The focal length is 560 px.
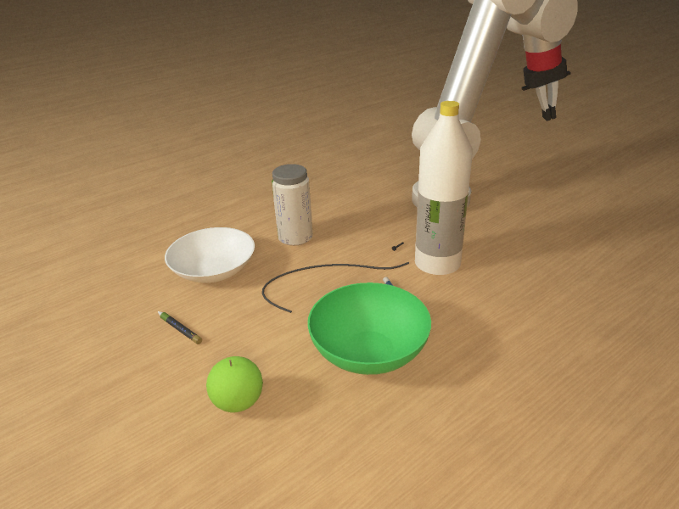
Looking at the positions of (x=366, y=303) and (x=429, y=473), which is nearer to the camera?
(x=429, y=473)

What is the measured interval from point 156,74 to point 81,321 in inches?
60.45

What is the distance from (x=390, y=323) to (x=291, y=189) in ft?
1.08

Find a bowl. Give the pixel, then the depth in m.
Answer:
[369,327], 0.912 m

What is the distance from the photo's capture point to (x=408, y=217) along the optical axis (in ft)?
3.98

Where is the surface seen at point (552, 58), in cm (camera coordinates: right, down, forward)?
(45.3, -41.9, 118.4)

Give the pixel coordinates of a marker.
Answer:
(180, 327)

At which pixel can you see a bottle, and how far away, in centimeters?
[443, 193], 94.1 centimeters

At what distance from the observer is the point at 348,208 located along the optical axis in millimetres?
1258

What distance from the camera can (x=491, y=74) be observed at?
2060 mm

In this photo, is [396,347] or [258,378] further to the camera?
[396,347]

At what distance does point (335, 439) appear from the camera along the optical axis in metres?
0.74

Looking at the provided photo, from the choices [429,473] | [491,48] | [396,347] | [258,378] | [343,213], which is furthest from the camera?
[343,213]

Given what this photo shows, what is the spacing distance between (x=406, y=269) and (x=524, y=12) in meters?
0.56

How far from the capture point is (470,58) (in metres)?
1.08

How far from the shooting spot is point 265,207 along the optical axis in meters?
1.27

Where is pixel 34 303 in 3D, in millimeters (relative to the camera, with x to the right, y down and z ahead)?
(-554, 89, 1008)

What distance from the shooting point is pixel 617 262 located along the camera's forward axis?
3.439 ft

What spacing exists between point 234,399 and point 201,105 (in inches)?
54.14

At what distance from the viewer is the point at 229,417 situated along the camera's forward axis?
775 millimetres
